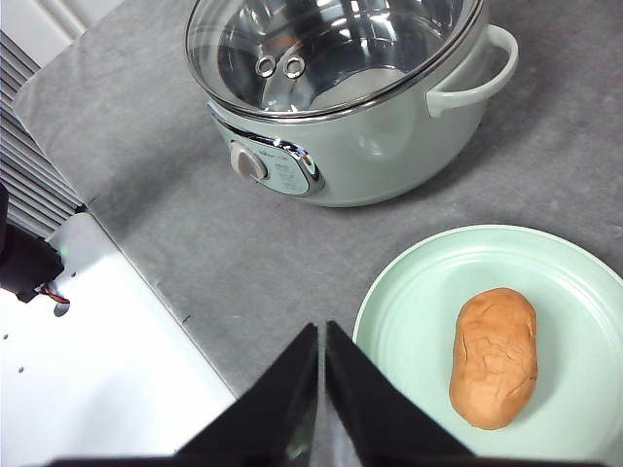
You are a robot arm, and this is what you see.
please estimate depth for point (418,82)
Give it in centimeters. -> 29.7 cm
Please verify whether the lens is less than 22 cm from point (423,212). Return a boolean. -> false
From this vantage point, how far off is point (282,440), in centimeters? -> 7.0 cm
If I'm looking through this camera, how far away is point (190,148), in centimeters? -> 52.4 cm
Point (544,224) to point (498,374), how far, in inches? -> 5.8 in
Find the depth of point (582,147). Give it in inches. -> 15.0 in
